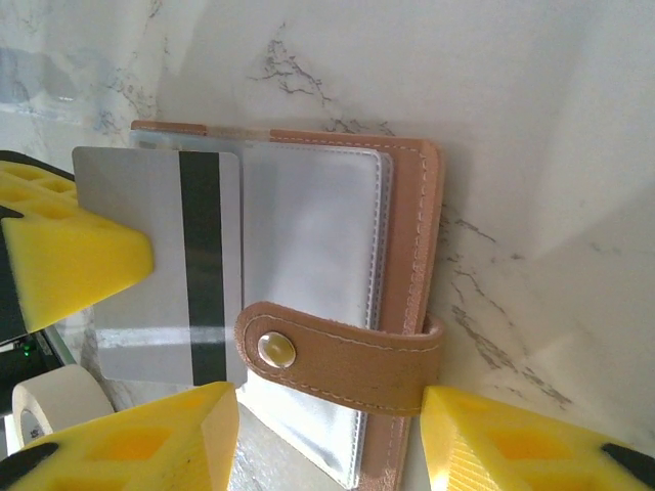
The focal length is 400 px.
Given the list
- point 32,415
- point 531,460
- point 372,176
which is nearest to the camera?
point 531,460

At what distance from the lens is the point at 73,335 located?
0.34m

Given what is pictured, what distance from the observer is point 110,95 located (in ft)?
0.71

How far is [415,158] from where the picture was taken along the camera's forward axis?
0.294 feet

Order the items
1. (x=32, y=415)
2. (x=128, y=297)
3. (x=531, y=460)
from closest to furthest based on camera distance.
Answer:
(x=531, y=460) → (x=128, y=297) → (x=32, y=415)

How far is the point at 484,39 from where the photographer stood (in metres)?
0.08

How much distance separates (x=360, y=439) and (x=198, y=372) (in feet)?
0.21

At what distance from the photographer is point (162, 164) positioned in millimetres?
126

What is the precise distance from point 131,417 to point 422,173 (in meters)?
0.08

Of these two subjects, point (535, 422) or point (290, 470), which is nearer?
point (535, 422)

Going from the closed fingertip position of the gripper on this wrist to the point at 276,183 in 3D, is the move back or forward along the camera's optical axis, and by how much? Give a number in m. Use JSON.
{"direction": "forward", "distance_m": 0.022}

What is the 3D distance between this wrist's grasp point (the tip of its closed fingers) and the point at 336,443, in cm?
3.7

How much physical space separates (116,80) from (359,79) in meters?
0.17

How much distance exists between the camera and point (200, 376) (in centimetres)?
14.6

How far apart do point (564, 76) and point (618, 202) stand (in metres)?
0.03

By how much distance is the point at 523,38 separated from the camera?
77mm

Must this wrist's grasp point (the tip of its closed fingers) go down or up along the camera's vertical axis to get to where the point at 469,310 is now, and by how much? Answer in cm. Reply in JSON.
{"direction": "up", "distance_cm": 2.2}

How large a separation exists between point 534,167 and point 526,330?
34mm

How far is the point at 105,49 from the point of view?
0.701 feet

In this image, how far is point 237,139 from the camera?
13.1cm

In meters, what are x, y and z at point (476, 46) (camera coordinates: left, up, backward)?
(-0.031, 0.042, -0.084)

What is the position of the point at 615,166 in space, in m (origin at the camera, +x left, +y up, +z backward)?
(-0.051, 0.015, -0.070)

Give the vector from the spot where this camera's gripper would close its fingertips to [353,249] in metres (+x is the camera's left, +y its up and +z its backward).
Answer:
(-0.006, 0.036, -0.006)

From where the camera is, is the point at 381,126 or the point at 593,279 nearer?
the point at 593,279

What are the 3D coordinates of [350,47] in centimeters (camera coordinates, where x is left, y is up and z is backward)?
(-0.6, 5.3, -10.5)

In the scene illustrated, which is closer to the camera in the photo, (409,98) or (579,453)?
(579,453)

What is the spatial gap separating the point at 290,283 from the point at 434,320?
0.140 ft
